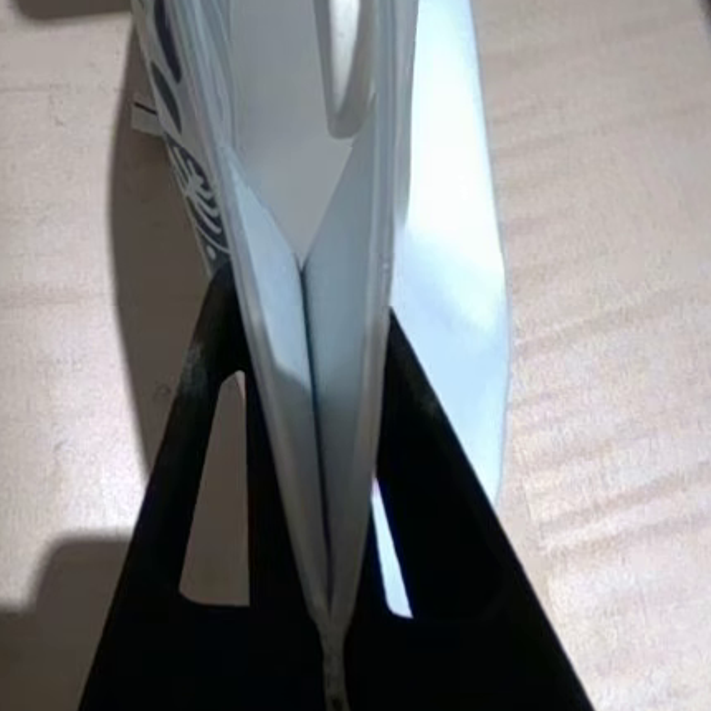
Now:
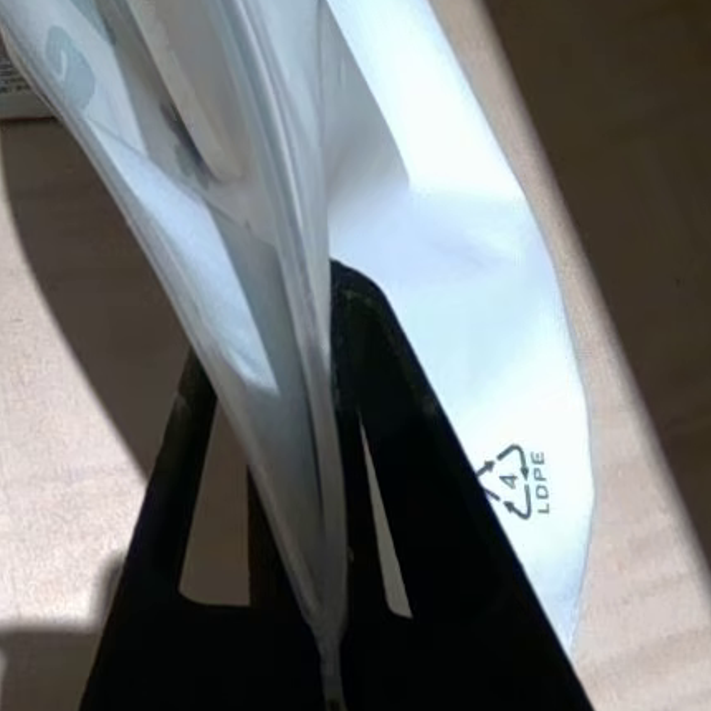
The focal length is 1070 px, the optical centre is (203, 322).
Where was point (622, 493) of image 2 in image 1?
out of view
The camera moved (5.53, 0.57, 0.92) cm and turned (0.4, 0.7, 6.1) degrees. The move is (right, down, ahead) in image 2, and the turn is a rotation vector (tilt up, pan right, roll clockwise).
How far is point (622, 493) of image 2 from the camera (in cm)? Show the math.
Same point in image 1: out of view, so can't triangulate
Depth by eye: about 23.0 cm
